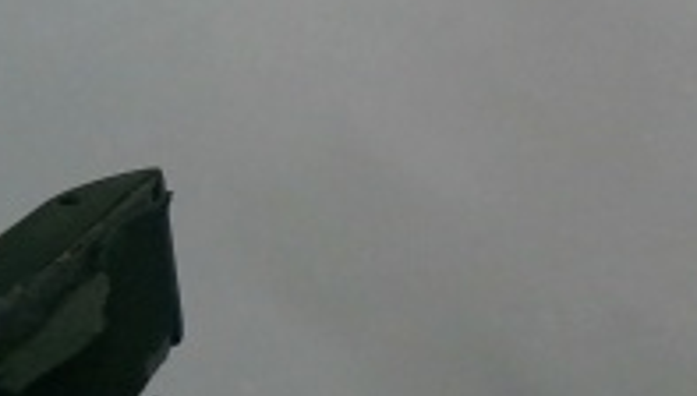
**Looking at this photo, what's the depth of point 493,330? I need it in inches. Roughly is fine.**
7

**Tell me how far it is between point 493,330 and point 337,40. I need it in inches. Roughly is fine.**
4

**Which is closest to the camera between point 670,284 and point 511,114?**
point 670,284

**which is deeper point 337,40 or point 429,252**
point 337,40

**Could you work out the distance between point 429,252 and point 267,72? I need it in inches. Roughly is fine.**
3

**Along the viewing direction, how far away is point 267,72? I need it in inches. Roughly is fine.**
9

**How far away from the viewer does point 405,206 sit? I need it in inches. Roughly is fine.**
8

